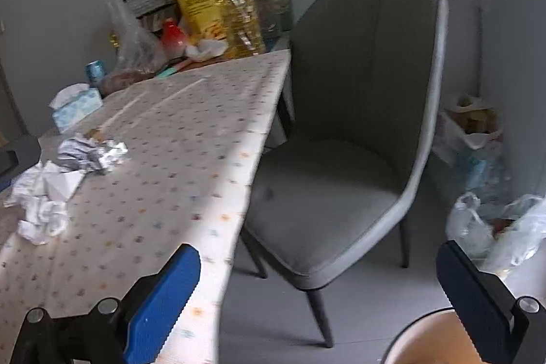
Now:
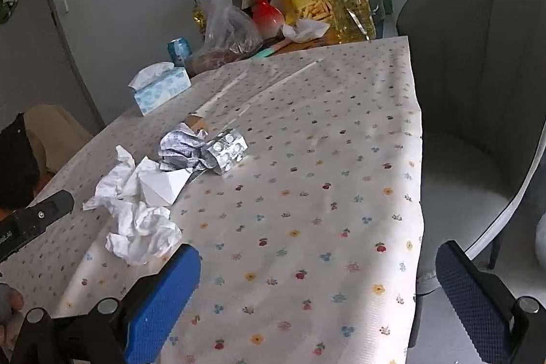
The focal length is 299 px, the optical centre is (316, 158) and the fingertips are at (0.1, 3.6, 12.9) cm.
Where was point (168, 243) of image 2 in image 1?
[60, 225]
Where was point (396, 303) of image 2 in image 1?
[204, 262]
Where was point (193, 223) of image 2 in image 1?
[80, 211]
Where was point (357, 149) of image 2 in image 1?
[204, 146]
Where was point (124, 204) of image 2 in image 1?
[31, 198]
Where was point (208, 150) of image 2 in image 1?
[95, 154]
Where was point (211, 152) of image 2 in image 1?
[96, 155]
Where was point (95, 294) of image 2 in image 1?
[12, 274]
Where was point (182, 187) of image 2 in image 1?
[77, 185]
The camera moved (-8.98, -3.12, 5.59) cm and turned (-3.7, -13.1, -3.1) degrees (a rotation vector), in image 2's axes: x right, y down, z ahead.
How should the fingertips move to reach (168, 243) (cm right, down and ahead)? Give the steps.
Same point in image 1: (60, 225)
Lens distortion: too large to triangulate
Estimated depth ~ 22.7 cm
Right of the camera ~ -12.8 cm
Down from the camera ~ 7.3 cm
Offset = (right, down, depth) - fingertips = (-12.8, 7.3, 22.7) - (0.1, 3.6, 12.9) = (-12.9, 3.7, 9.8) cm
Between the fingers? no
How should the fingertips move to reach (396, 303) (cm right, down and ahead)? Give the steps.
Same point in image 1: (204, 262)
Lens distortion: too large to triangulate
Estimated depth ~ 16.7 cm
Right of the camera ~ 5.0 cm
Down from the camera ~ 9.1 cm
Offset = (right, down, depth) - fingertips = (5.0, 9.1, 16.7) - (0.1, 3.6, 12.9) = (4.9, 5.5, 3.8) cm
Between the fingers? no
